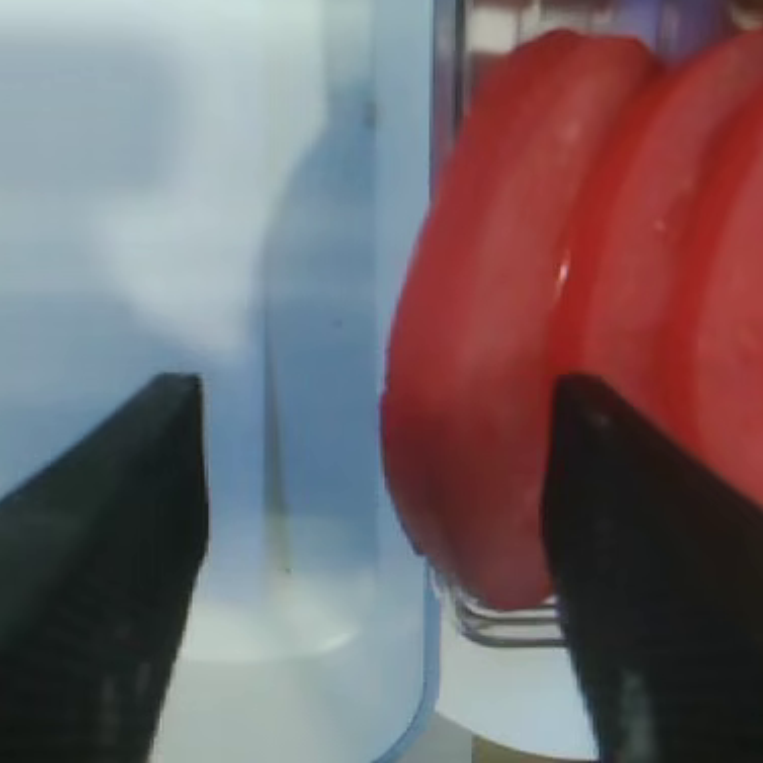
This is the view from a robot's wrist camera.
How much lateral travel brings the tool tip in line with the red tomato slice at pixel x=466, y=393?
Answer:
right 10mm
